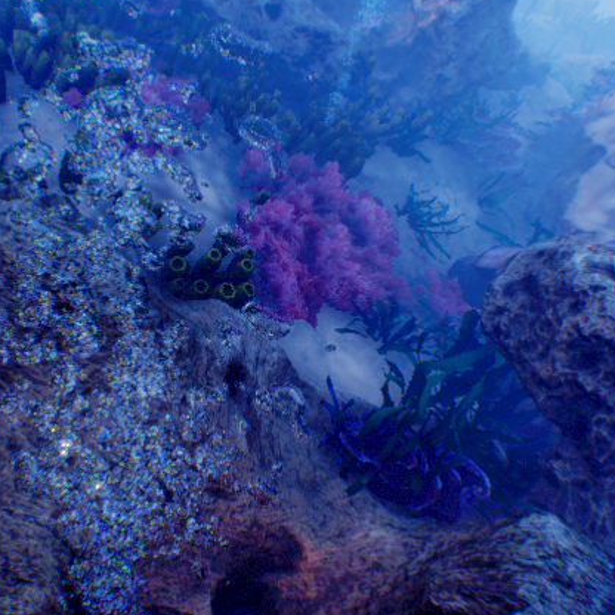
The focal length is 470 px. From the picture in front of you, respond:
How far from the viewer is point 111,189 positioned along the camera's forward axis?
4572mm

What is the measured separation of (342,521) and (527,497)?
2.02m

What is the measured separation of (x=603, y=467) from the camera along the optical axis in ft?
13.3

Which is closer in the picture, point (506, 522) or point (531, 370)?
point (506, 522)

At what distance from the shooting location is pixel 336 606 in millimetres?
3073

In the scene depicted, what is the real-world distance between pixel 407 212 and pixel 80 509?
7.47 m

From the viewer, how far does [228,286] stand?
4005 millimetres

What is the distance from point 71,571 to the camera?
6.52 ft

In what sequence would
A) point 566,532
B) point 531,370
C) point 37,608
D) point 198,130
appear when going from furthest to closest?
point 198,130
point 531,370
point 566,532
point 37,608

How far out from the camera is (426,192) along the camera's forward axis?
995cm

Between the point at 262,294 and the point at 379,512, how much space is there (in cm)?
232

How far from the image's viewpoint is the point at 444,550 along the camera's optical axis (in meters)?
3.14

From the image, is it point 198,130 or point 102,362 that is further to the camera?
point 198,130

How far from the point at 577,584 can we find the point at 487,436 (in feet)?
7.56

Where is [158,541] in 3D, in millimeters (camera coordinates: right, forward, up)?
(-903, 2783, -1400)

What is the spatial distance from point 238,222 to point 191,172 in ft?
3.52

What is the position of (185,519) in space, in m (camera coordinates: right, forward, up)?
(-0.77, 2.89, -1.31)

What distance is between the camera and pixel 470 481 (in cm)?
436

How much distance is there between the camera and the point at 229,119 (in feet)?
23.5

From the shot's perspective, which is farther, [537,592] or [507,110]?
[507,110]

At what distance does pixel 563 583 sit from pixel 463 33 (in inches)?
407

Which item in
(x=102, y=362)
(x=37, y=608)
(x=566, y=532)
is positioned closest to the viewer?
(x=37, y=608)

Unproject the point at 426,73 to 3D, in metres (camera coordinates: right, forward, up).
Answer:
(2.50, 10.53, 5.10)
